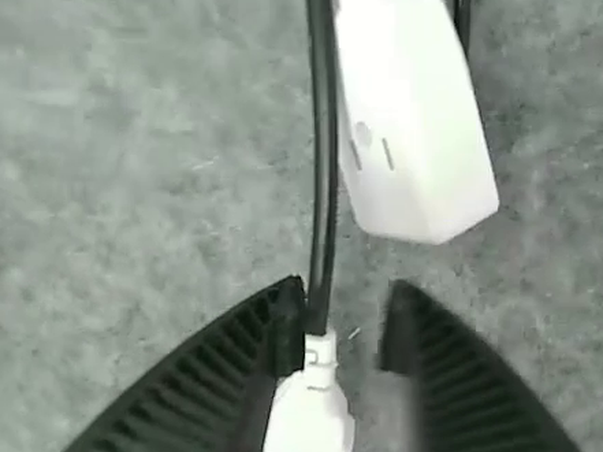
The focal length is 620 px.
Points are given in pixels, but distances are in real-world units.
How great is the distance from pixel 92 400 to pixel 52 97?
0.084 m

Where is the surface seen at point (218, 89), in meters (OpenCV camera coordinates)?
(-0.020, -0.033, 0.150)

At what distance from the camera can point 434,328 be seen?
0.113 metres

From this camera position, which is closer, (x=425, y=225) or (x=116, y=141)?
(x=425, y=225)

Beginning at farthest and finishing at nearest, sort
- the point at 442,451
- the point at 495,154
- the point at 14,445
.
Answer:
1. the point at 14,445
2. the point at 495,154
3. the point at 442,451

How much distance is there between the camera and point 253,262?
0.165 meters

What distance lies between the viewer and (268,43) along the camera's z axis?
0.473ft

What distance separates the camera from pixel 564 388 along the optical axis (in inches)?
6.74

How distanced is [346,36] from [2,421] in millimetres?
144

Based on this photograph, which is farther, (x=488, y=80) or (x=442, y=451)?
(x=488, y=80)

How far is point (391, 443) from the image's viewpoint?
0.588ft

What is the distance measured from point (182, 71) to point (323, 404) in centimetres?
8.3

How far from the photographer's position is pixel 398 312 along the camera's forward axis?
0.392ft

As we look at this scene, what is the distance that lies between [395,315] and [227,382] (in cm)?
3.6

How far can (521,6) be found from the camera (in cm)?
14.2

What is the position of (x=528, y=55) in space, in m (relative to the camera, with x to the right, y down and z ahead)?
(0.055, -0.041, 0.145)

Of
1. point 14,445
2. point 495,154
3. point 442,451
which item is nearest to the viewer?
point 442,451

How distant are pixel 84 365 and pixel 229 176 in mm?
67

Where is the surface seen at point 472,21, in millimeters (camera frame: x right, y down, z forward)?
(41, -49, 144)

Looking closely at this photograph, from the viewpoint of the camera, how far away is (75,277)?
0.169 meters

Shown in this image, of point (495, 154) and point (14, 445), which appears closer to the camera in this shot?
point (495, 154)

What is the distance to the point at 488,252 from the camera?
161 mm

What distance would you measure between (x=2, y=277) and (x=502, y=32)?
142mm
